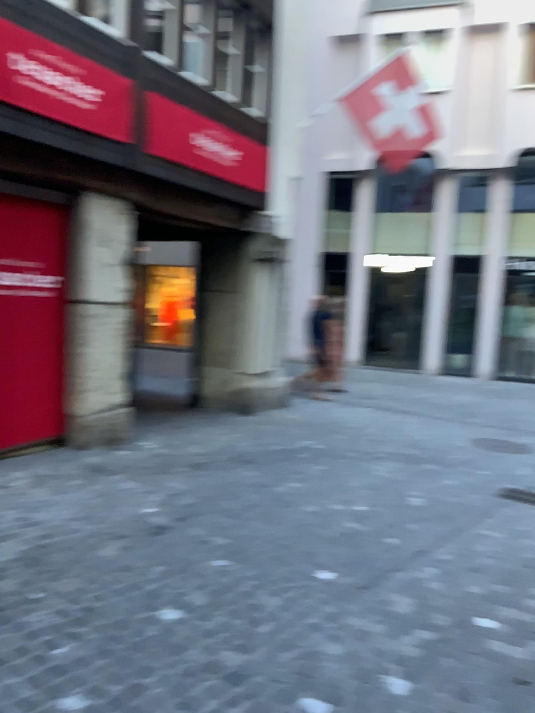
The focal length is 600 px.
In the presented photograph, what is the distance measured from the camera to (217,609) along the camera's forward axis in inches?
107

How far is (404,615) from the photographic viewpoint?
284 centimetres

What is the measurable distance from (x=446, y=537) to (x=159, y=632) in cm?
224

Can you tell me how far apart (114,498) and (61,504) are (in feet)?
1.17

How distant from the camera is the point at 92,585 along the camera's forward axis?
9.32ft

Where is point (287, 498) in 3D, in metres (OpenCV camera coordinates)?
(0.16, 1.13, 4.52)

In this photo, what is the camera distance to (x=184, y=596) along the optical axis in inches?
111

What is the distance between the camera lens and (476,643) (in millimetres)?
2627

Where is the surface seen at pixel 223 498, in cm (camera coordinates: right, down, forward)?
(-32, 109, 436)

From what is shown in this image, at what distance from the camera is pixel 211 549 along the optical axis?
11.2ft

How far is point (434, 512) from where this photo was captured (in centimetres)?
451

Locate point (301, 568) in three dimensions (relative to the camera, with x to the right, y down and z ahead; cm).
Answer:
(19, 120, 328)

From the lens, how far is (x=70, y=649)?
7.58 feet

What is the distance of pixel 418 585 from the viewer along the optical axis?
3.20 meters
